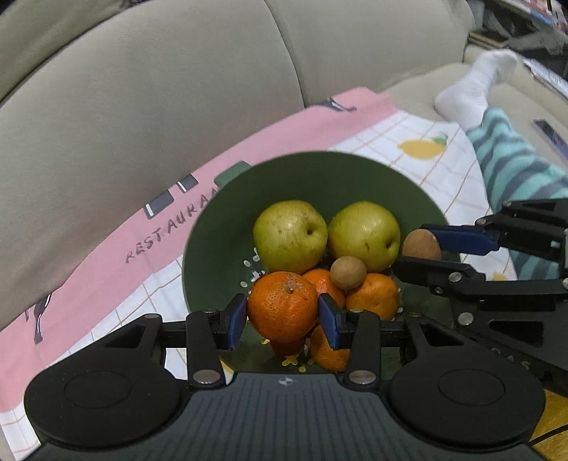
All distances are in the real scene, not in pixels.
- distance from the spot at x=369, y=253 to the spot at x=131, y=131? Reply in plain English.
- That's roughly 31.9 centimetres.
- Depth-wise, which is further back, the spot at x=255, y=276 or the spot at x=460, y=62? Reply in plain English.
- The spot at x=460, y=62, by depth.
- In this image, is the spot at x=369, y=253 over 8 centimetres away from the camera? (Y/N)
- Y.
